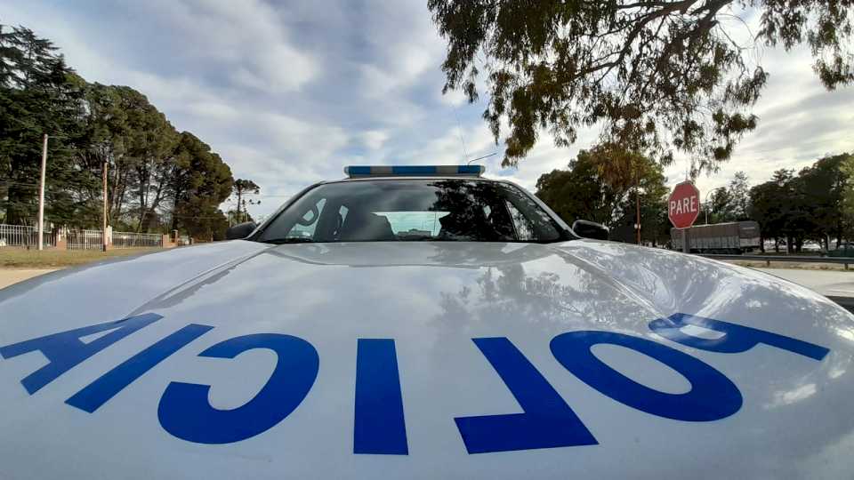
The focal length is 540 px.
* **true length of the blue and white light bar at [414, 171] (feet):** 3.9
